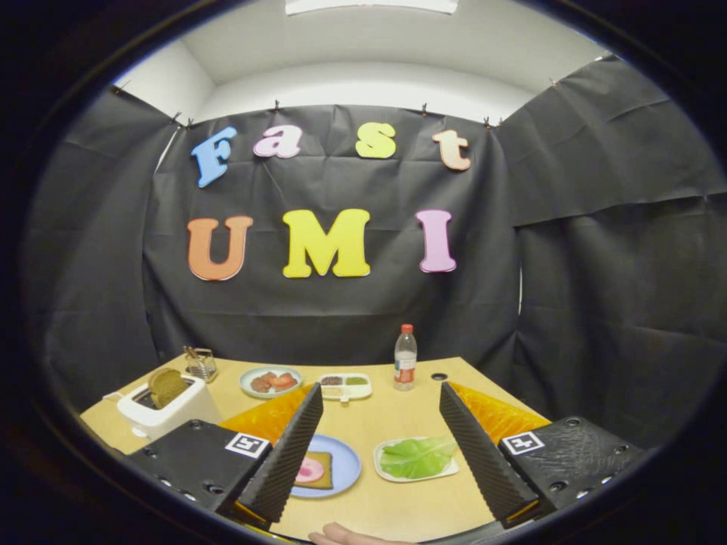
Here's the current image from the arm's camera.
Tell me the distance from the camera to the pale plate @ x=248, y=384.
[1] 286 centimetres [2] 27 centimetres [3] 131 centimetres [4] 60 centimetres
[4] 60 centimetres
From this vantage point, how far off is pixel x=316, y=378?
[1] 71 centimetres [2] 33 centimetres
[1] 71 centimetres
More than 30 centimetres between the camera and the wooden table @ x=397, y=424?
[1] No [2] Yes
[2] Yes
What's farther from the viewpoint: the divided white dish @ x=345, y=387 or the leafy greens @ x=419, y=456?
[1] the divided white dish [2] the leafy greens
[1] the divided white dish
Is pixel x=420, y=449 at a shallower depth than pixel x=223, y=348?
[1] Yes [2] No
[1] Yes
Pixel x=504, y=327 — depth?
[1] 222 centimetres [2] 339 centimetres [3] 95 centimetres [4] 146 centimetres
[3] 95 centimetres
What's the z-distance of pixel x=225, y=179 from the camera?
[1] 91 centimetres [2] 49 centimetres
[1] 91 centimetres
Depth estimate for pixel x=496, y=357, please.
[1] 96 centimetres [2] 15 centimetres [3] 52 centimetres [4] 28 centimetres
[1] 96 centimetres
